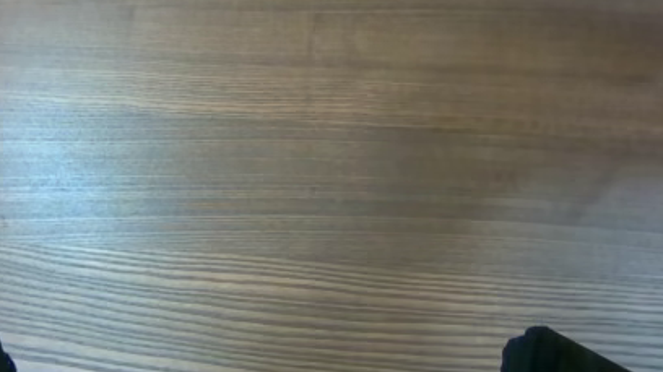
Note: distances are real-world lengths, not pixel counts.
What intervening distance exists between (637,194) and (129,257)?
0.441m

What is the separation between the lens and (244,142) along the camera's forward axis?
18.07 inches

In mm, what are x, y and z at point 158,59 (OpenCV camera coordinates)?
(-157, -115, 461)

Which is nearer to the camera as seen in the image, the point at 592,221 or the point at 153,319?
the point at 153,319

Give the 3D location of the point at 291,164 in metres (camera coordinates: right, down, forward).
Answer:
(-0.036, -0.019, 0.461)

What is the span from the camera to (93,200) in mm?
439

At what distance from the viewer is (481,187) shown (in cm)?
47.5

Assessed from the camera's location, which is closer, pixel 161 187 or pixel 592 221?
pixel 161 187

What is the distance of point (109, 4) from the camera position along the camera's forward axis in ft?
1.517

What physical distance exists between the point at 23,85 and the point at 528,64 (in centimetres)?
45.8

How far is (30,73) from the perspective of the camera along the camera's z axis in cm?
44.7

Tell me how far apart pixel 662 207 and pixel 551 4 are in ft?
0.665

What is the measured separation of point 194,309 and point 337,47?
262 millimetres

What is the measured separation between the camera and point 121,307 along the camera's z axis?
43.1cm

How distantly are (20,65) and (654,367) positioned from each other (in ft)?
1.982

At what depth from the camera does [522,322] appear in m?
0.463

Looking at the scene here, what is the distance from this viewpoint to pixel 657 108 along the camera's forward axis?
19.73 inches

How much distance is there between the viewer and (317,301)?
448 millimetres

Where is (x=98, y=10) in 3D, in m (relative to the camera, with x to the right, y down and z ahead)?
(-0.216, -0.163, 0.461)

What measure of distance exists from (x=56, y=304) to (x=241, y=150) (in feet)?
0.676
